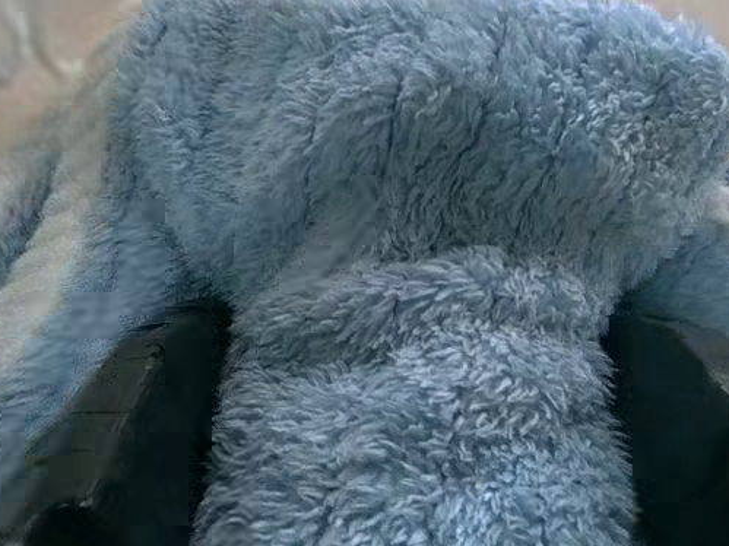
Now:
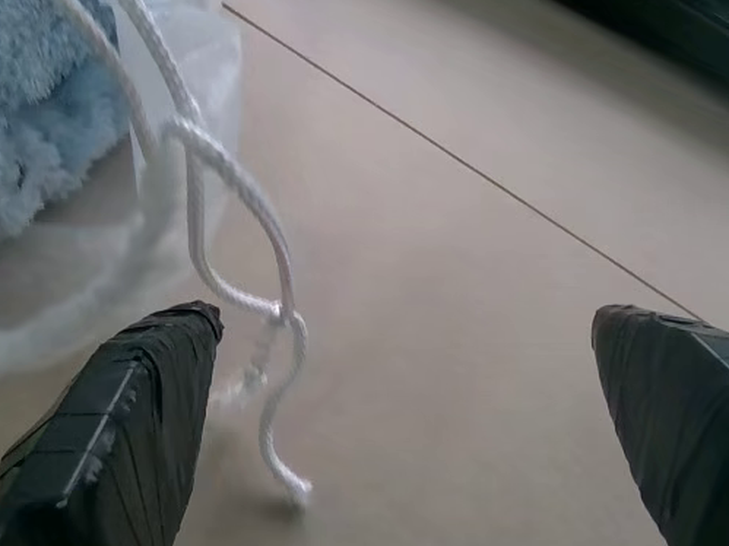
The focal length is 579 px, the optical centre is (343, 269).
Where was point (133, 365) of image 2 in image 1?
on the gripper
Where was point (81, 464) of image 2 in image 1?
on the gripper
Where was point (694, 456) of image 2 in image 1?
on the gripper
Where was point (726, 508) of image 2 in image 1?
on the gripper
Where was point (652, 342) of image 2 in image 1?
on the gripper
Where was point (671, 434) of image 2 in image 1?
on the gripper
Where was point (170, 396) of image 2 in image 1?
on the gripper
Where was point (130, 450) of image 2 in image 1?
on the gripper
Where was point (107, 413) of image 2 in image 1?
on the gripper
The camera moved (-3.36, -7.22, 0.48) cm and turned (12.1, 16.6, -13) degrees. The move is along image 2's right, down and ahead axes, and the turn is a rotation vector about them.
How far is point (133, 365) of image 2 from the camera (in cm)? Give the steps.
Same point in image 1: it moves with the camera, so can't triangulate
Depth by eye ≈ 7.0 cm
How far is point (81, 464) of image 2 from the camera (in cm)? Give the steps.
Same point in image 1: it moves with the camera, so can't triangulate
Depth by eye ≈ 5.7 cm
